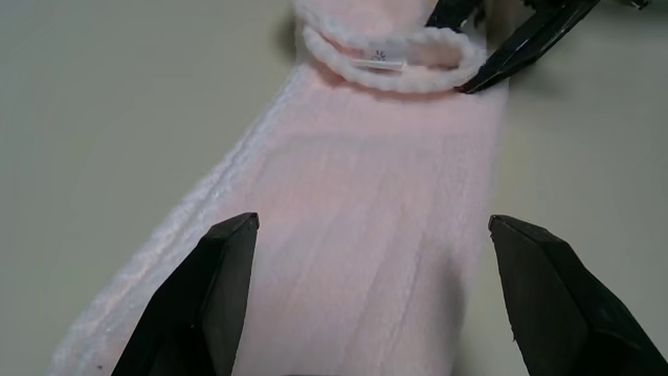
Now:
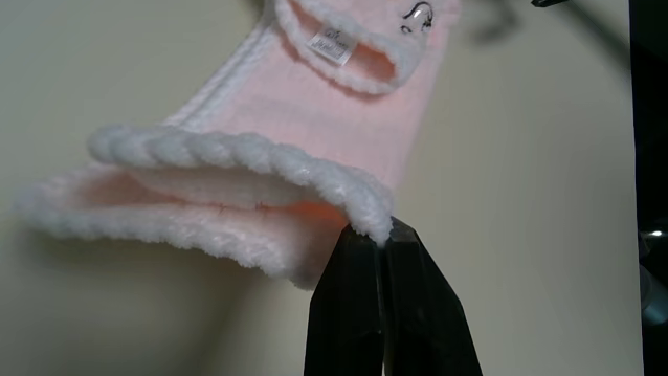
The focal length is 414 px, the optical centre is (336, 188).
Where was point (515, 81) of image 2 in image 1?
[616, 56]
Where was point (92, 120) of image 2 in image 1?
[144, 207]
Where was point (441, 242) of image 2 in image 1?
hidden
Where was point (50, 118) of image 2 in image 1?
[106, 214]
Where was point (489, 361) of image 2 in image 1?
out of view
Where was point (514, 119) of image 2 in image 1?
[630, 98]
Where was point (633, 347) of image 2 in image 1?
out of view
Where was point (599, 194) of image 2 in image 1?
out of view
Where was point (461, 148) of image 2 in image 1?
[567, 145]
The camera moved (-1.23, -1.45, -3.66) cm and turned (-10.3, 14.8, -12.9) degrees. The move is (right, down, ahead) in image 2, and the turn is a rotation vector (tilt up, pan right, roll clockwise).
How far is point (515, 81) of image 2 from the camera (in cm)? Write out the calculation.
Same point in image 1: (616, 56)
Lens distortion: small
Corrected for the turn = (616, 56) rotated by (10.3, -14.8, 12.9) degrees = (520, 45)
Parallax in y = 45 − 81 = -36 px
Pixels from centre = 45 − 188 = -143 px
Depth = (focal length × move down − pixels from centre × move ahead) / parallax = (414 × (-1.45) − (-143) × (-3.66)) / (-36) = (-600.3 − 523.38) / (-36) = -1123.68 / (-36) = 31.2 cm
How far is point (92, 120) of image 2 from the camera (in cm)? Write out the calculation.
Same point in image 1: (144, 207)
Lens distortion: small
Corrected for the turn = (144, 207) rotated by (10.3, -14.8, 12.9) degrees = (-2, 63)
Parallax in x = -2 − 92 = -94 px
Pixels from centre = -2 − 336 = -338 px
Depth = (focal length × move right − pixels from centre × move ahead) / parallax = (414 × (-1.23) − (-338) × (-3.66)) / (-94) = (-509.22 − 1237.08) / (-94) = -1746.3 / (-94) = 18.6 cm
